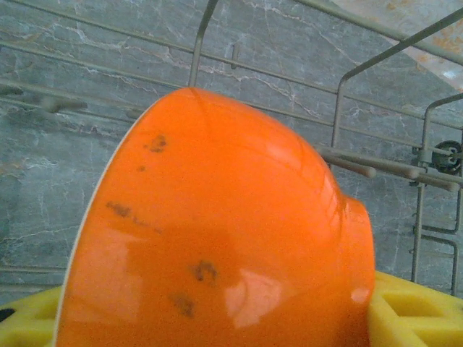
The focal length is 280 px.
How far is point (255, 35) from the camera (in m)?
0.236
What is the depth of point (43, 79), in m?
0.186
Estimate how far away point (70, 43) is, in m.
0.192
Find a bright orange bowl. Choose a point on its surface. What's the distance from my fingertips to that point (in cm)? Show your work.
Where the fingertips would meet: at (235, 277), depth ≈ 9.3 cm
Bright orange bowl: at (218, 231), depth ≈ 5.7 cm
Ahead = object depth − fingertip depth = 5.7 − 9.3 = -3.6 cm
Right of the fingertips ≈ -0.4 cm
Down from the fingertips ≈ -2.3 cm
Total distance = √(ahead² + right² + down²) = √((-3.6)² + (-0.4)² + (-2.3)²) = 4.3 cm
